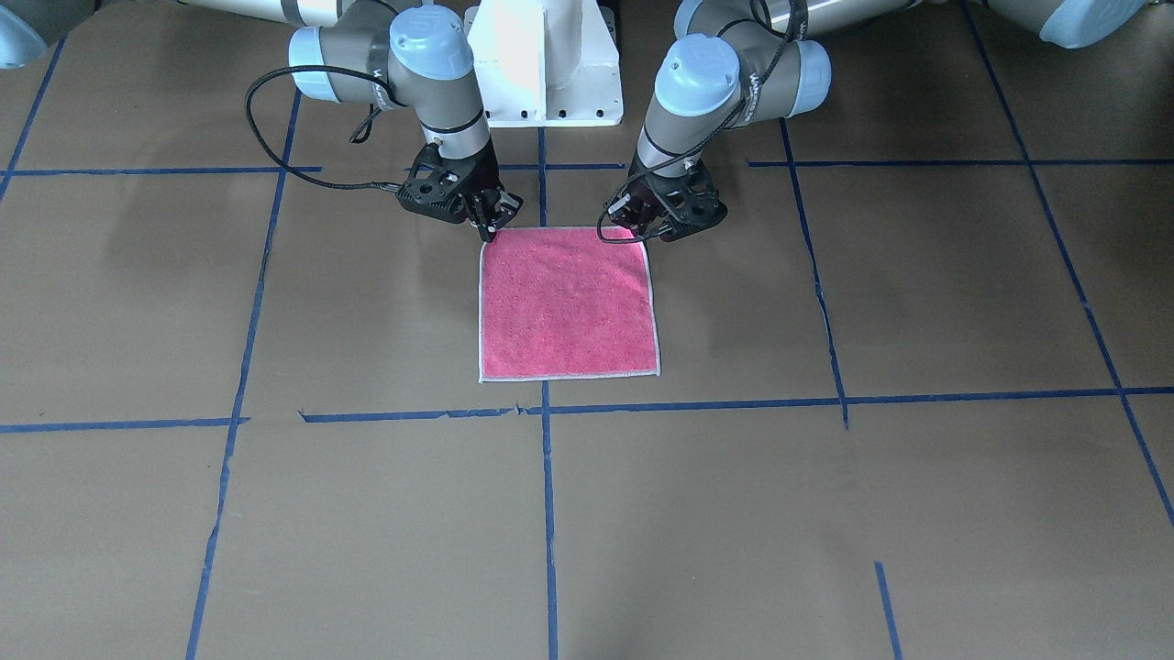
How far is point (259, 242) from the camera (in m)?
0.92
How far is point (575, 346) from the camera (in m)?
0.88
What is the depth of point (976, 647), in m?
0.74
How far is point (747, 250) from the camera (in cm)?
95.3
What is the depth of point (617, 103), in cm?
103.3
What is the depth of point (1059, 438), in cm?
84.8
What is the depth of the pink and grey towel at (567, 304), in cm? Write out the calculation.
Real span ≈ 24.8 cm
Endpoints: (479, 304), (655, 304)
Span in the image = 655 − 479 = 176 px
Focal length ≈ 630 px
Distance = focal length × real span / span in the image = 630 × 24.8 / 176 = 88.8 cm
